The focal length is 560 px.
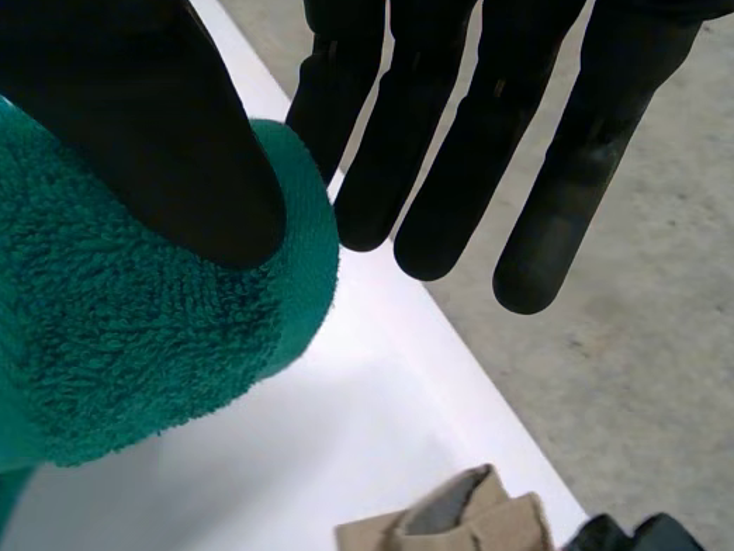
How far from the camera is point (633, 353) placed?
61.0 cm

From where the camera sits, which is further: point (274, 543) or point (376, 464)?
point (376, 464)

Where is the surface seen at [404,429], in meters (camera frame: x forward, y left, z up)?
(0.442, -0.030, -0.124)

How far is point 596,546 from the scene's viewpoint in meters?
0.308

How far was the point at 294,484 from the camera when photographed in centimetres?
31.6

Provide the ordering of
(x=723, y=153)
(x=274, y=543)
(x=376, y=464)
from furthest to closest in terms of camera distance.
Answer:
(x=723, y=153) > (x=376, y=464) > (x=274, y=543)

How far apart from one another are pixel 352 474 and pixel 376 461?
3.2 cm

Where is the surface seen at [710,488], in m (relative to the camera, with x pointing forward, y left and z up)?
(0.596, -0.373, -0.232)

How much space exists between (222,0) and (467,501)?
707mm

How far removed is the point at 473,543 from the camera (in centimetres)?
29.6

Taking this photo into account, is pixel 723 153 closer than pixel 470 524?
No

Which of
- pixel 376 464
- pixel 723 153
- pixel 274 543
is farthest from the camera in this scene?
pixel 723 153

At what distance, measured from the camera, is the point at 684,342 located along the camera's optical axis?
1.932 feet

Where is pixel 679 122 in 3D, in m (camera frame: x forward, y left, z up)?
(0.565, -0.315, 0.153)

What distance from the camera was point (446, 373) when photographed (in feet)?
1.907

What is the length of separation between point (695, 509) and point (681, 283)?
25.4cm

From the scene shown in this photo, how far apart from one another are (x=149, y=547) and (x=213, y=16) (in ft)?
2.184

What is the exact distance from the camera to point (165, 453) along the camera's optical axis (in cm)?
26.5

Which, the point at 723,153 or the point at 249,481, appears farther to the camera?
the point at 723,153

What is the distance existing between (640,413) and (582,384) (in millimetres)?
67

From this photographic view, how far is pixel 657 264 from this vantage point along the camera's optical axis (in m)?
0.590

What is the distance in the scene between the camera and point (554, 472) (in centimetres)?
65.2

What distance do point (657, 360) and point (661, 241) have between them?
130 millimetres
